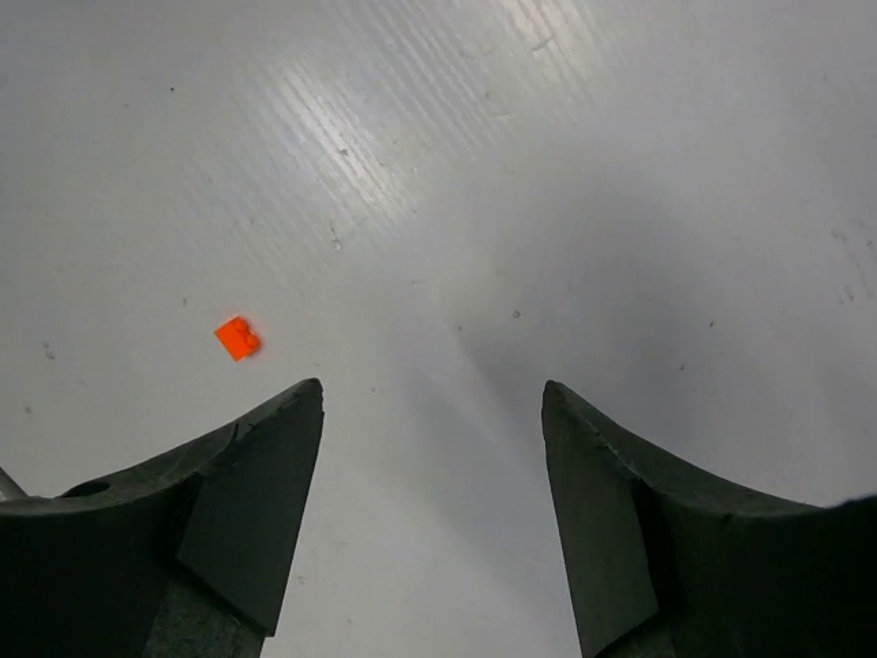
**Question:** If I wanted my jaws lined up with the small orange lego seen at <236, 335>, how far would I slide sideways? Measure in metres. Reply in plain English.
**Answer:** To line the gripper up with the small orange lego seen at <236, 335>, it needs to move 0.085 metres left.

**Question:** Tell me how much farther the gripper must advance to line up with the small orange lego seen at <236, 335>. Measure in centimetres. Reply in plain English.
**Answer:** To be level with the small orange lego seen at <236, 335>, the gripper must still advance 6.0 centimetres.

